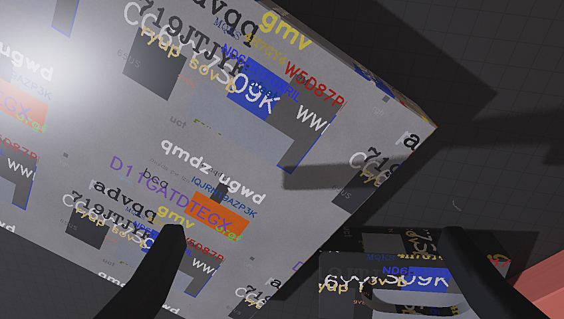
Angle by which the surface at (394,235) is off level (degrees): 90 degrees
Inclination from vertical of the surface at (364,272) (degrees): 90 degrees
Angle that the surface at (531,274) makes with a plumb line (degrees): 0 degrees
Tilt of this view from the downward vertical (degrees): 28 degrees
